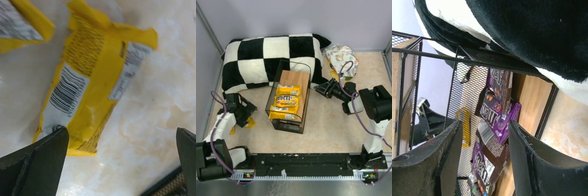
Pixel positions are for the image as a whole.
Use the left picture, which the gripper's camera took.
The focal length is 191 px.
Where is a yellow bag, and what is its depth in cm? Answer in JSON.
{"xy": [95, 74], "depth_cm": 11.3}
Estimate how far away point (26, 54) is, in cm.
12.5
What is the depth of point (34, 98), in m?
0.141
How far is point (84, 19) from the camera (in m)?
0.108
